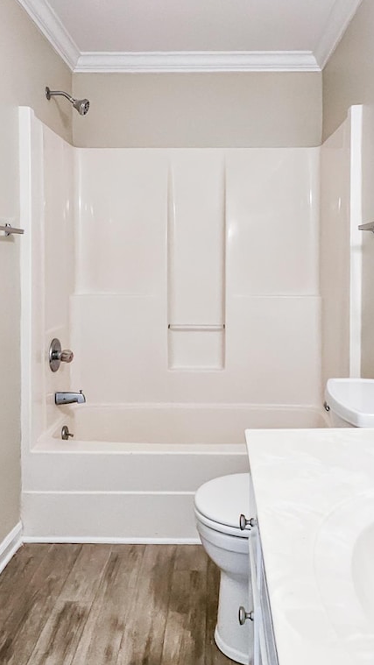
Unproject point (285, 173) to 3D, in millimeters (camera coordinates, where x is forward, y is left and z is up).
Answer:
(3143, -556, 903)

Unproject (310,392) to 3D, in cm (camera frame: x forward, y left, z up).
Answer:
(322, -69, -33)

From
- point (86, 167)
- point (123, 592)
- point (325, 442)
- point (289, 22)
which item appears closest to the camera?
point (325, 442)

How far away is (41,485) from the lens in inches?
100

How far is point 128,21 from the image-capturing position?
8.52 ft

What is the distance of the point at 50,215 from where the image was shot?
2.74m

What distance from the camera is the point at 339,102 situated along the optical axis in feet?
8.82

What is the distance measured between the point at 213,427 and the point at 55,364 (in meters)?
0.95

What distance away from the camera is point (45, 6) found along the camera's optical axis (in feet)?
7.92

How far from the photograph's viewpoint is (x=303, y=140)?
10.4ft

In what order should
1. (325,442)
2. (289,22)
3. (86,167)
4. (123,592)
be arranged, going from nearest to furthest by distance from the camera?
(325,442) < (123,592) < (289,22) < (86,167)

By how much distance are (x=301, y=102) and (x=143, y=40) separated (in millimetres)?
950

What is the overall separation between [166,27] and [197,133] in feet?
2.11

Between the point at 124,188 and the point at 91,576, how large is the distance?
195 cm

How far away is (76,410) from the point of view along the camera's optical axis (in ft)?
10.4

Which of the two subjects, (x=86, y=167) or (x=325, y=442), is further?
(x=86, y=167)

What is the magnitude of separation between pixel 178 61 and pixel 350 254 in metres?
1.53

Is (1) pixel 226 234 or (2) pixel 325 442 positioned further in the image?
(1) pixel 226 234

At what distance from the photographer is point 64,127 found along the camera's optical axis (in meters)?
3.06

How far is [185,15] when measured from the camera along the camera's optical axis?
2515 millimetres

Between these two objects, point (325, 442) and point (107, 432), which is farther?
point (107, 432)

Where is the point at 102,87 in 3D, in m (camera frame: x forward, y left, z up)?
(3.16, 0.48, 1.41)

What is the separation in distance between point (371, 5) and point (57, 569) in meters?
2.47
